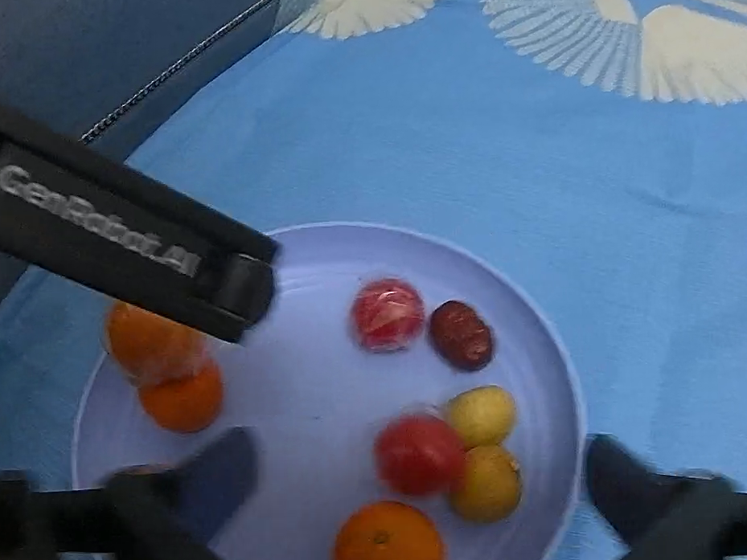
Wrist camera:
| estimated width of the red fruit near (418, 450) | 0.032 m |
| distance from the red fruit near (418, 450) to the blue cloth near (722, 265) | 0.193 m |
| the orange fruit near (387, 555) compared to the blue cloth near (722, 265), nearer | The orange fruit |
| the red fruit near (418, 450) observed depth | 0.204 m |
